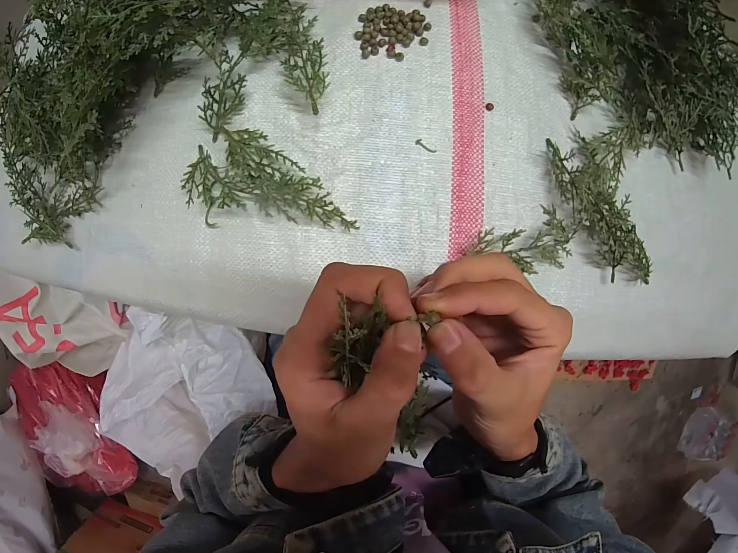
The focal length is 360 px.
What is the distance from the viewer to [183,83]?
260 mm

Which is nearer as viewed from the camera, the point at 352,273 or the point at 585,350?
the point at 352,273

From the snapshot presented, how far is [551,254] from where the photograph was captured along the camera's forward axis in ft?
0.906

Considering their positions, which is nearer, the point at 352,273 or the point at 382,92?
the point at 352,273

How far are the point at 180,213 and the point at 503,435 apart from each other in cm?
29.3

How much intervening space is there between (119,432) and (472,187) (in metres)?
0.834

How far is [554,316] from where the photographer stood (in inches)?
6.92

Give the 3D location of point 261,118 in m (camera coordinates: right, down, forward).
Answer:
(-0.085, -0.127, 0.261)

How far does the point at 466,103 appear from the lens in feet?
0.891

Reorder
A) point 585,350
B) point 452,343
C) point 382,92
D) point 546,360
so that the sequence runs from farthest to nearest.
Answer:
point 585,350, point 382,92, point 546,360, point 452,343

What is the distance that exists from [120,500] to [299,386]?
5.377ft

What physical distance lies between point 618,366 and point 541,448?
3.919 feet

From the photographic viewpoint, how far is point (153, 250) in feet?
0.907

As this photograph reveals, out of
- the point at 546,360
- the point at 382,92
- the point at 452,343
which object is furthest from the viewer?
the point at 382,92

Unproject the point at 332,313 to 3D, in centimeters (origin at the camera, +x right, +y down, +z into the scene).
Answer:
(-1.6, 1.6, 15.5)

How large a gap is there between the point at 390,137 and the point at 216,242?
167 millimetres

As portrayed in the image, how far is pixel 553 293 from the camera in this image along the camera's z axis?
29.2 cm

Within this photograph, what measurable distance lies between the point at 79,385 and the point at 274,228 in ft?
3.606

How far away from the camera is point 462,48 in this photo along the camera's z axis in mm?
264

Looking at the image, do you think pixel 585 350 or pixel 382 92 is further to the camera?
pixel 585 350

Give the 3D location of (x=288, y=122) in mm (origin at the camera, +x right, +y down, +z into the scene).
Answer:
(-63, -123, 264)

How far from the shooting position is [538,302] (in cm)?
17.2

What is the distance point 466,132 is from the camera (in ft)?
0.903
